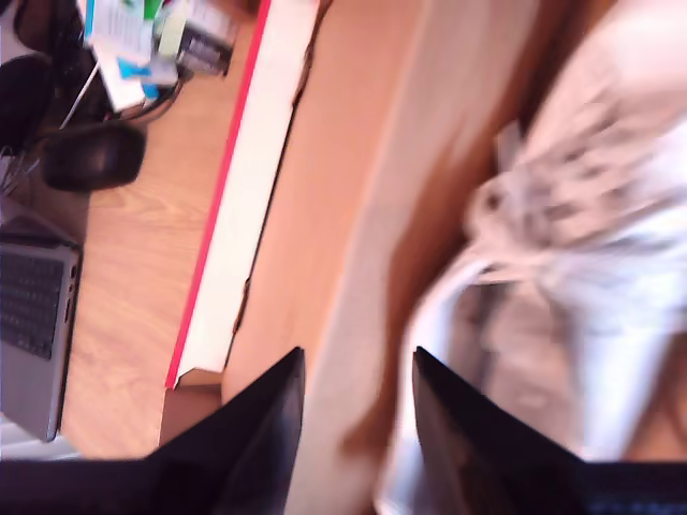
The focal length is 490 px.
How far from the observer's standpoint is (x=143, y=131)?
0.528 metres

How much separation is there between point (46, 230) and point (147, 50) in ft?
1.094

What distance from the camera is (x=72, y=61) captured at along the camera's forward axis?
598 millimetres

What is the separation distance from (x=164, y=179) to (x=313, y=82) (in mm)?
230

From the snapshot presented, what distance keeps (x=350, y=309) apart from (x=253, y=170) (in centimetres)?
19.8

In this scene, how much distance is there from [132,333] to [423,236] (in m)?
0.385

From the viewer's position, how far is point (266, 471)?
94mm

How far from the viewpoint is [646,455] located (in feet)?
0.702

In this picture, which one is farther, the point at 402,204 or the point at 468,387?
the point at 402,204

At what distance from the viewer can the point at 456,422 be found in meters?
0.092

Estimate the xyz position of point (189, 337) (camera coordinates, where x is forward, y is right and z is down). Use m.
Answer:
(0.380, -0.125, 0.062)

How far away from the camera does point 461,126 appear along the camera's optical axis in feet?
0.704

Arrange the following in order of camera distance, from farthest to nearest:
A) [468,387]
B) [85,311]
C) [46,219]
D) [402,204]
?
1. [46,219]
2. [85,311]
3. [402,204]
4. [468,387]

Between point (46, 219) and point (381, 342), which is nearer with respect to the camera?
point (381, 342)

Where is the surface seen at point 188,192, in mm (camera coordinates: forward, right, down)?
(465, -153, -62)

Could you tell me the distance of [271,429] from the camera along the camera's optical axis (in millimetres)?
95

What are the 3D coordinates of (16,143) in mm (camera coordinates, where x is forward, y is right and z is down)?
(664, -451, -155)

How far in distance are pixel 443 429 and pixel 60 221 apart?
2.189 ft

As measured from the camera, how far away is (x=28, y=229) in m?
0.680

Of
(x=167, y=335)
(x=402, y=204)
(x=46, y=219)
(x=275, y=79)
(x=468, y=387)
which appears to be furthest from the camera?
(x=46, y=219)

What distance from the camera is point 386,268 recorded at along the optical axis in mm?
207

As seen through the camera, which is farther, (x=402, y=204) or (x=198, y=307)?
(x=198, y=307)

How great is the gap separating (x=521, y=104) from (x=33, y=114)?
641 millimetres
